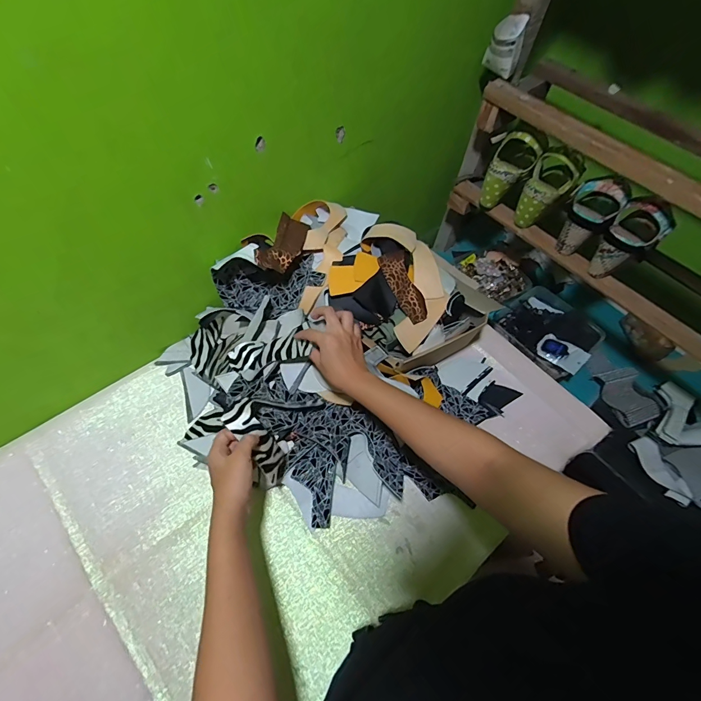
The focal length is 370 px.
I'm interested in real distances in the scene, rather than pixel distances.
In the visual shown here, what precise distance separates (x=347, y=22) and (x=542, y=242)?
515 mm

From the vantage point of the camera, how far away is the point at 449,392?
2.196ft

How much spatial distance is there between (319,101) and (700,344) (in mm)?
755

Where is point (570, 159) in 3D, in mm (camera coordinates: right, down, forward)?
(411, -356, 696)

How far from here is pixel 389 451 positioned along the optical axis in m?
0.591

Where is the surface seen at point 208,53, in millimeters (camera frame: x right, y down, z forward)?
(-154, -323, 406)

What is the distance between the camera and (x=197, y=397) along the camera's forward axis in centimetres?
64.8

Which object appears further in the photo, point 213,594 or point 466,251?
point 466,251

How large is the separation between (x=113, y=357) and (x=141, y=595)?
359 millimetres

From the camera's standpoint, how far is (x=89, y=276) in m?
0.489

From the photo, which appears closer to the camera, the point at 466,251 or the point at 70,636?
the point at 70,636

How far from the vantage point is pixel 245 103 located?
47.0 cm

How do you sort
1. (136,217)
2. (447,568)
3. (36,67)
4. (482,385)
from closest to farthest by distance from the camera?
(36,67) → (136,217) → (447,568) → (482,385)

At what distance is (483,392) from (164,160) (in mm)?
612

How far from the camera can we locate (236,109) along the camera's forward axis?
18.41 inches

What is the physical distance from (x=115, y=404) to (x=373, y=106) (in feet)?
2.202

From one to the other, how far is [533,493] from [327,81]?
597mm

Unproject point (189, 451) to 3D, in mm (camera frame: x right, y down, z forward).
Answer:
(-258, 161, 598)

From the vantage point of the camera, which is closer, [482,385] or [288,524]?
[288,524]

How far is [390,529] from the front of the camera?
1.868 feet

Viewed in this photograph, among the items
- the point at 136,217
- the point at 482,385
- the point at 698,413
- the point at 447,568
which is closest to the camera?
the point at 136,217

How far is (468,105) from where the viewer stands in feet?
2.676

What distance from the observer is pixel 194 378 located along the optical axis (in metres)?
0.664
